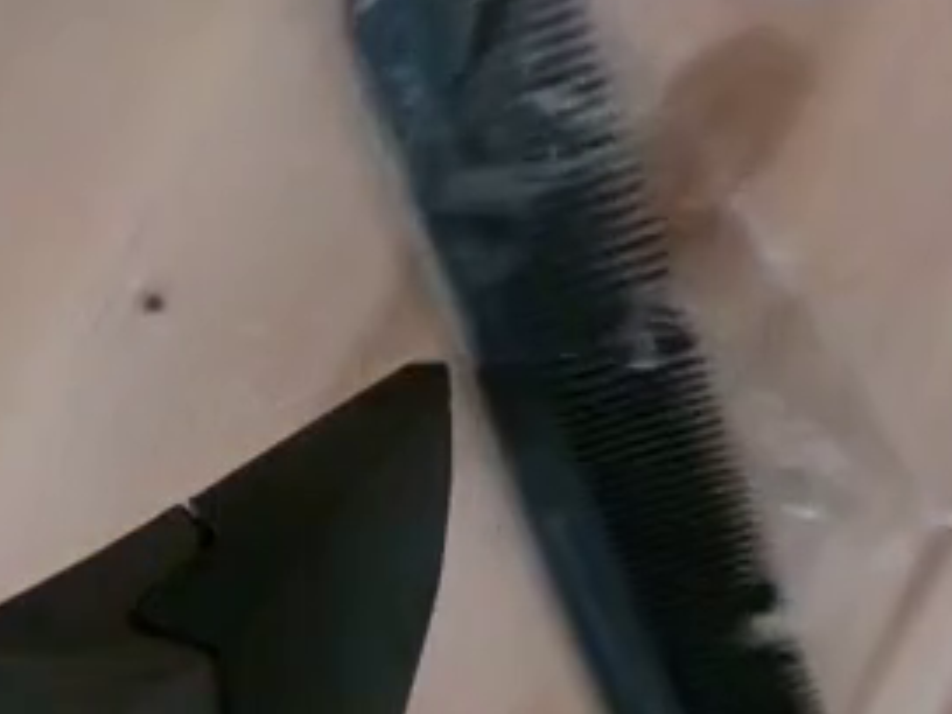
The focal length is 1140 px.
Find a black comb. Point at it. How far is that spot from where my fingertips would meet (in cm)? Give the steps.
Where the fingertips would meet: at (742, 397), depth ≈ 10.9 cm
Black comb: at (467, 12), depth ≈ 14.9 cm
Ahead = object depth - fingertip depth = 14.9 - 10.9 = 4.0 cm
Right of the fingertips ≈ -3.2 cm
Down from the fingertips ≈ -4.4 cm
Distance = √(ahead² + right² + down²) = √(4.0² + (-3.2)² + (-4.4)²) = 6.8 cm
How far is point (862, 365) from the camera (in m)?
0.157
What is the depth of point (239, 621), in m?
0.060
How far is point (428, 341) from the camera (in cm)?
15.4
